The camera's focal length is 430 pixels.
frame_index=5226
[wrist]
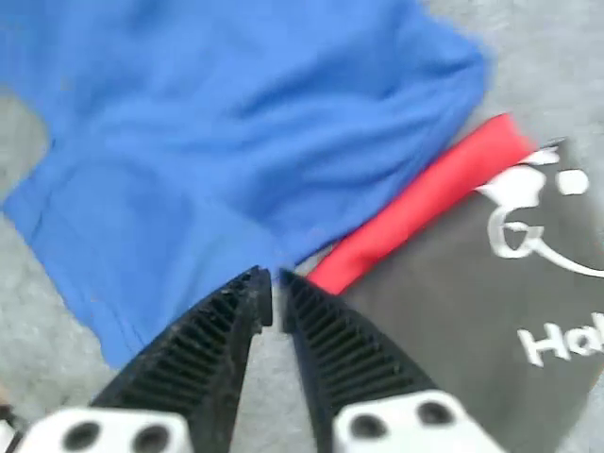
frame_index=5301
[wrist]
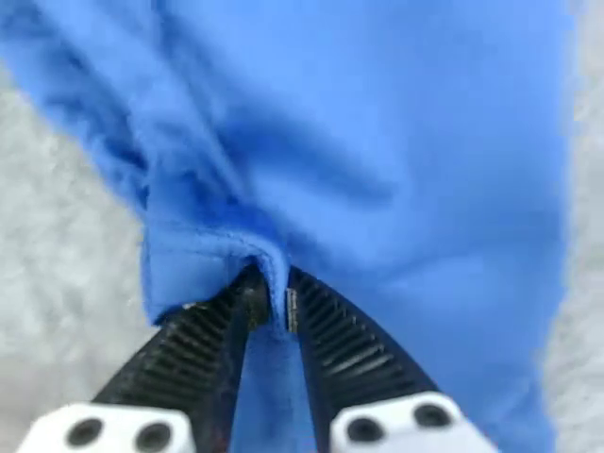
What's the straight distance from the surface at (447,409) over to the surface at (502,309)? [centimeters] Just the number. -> 6.8
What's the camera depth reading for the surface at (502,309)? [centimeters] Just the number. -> 13.4
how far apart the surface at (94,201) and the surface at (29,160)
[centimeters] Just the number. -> 2.4
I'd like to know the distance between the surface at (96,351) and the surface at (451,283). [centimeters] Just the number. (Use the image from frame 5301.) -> 14.9
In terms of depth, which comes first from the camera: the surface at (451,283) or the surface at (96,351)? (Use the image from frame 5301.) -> surface at (451,283)
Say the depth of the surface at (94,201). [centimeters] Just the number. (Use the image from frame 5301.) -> 14.9
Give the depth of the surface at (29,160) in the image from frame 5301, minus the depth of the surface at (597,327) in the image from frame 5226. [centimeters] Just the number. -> -7.5
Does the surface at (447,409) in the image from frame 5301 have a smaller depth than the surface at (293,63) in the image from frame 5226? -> yes
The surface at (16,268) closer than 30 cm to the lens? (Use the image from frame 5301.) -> yes
